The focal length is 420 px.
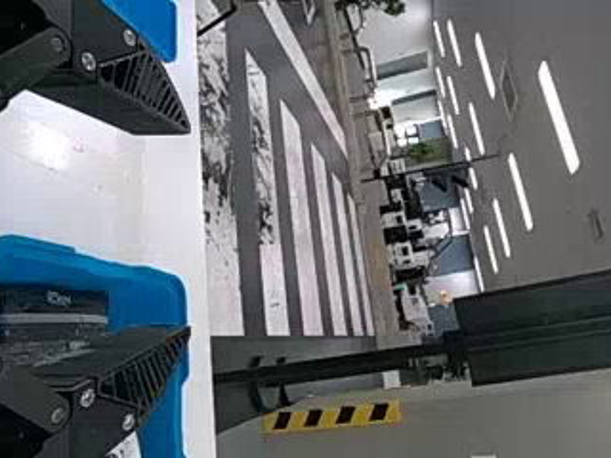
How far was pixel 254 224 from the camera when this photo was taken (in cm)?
288.4

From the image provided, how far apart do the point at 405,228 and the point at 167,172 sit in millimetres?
7386

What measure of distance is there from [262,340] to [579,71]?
358.3cm

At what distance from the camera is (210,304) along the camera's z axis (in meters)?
2.155

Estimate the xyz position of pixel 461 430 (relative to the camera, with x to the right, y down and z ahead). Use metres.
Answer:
(0.802, 1.040, 2.080)

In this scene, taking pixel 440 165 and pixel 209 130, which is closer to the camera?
pixel 209 130

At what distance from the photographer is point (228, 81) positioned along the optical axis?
2914mm

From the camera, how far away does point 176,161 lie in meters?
0.693

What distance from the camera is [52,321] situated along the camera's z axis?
40.0cm

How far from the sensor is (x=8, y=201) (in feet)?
1.343

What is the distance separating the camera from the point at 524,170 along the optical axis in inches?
238.14

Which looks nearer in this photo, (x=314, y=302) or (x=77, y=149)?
(x=77, y=149)

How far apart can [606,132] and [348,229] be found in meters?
3.496

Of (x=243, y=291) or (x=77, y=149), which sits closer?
(x=77, y=149)

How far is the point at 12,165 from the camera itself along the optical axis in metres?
0.420

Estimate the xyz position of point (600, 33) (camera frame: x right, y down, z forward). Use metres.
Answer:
(2.287, -1.522, 3.037)

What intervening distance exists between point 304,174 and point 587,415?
314.1 centimetres

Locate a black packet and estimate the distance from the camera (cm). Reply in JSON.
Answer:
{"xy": [50, 310], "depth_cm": 40.1}
